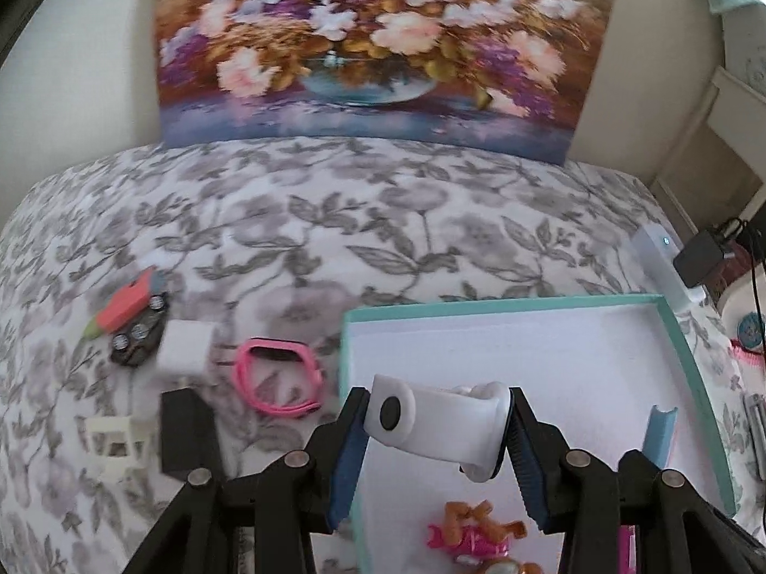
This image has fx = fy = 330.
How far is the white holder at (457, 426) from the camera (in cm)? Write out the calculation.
Actual size ≈ 4.2 cm
Edges: (368, 407), (503, 435)
Size in pixels = √((503 - 368)² + (435 - 407)²) = 138 px
Distance from the camera = focal length · actual size / size in pixels = 330 · 4.2 / 138 = 10.0 cm
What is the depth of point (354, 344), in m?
0.220
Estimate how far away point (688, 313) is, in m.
0.308
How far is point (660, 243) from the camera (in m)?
0.322
